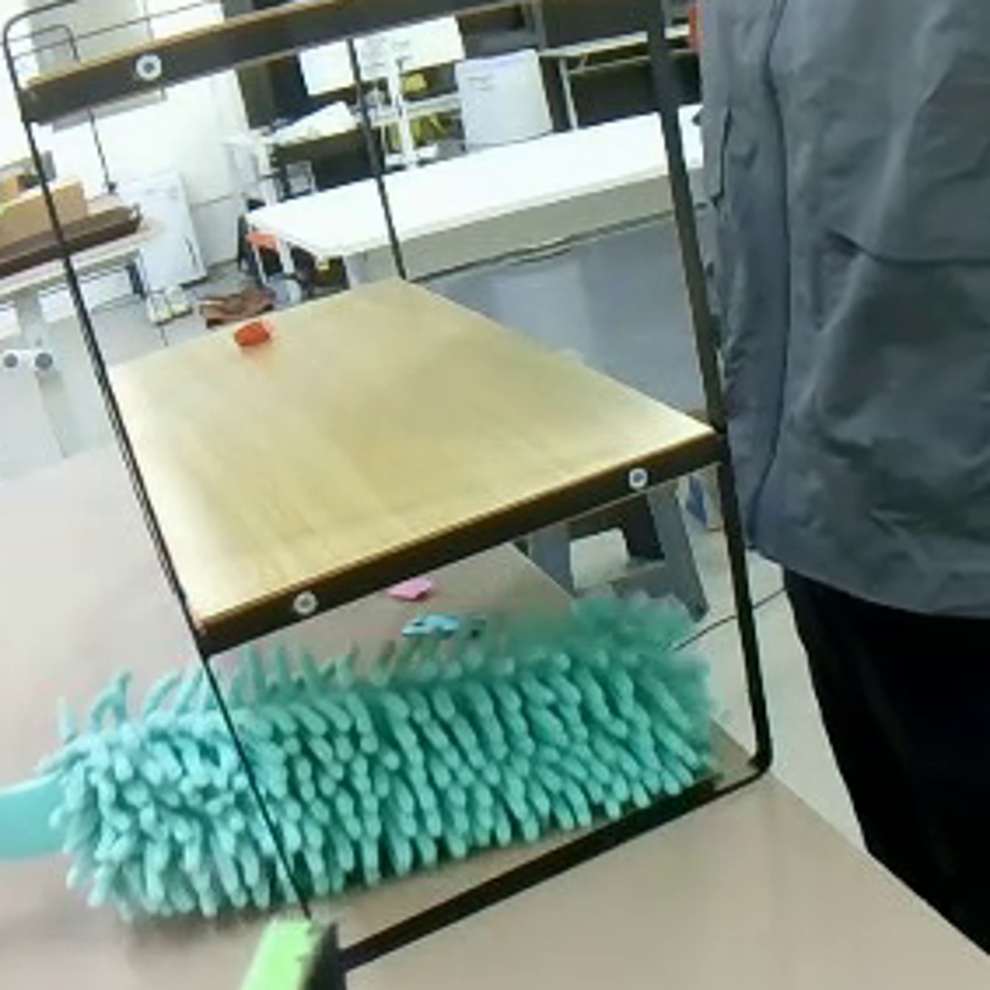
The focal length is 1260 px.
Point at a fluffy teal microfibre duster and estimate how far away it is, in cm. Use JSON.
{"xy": [404, 760], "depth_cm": 51.9}
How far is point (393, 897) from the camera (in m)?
0.507
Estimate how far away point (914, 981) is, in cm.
42.1
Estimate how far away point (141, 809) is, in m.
0.480
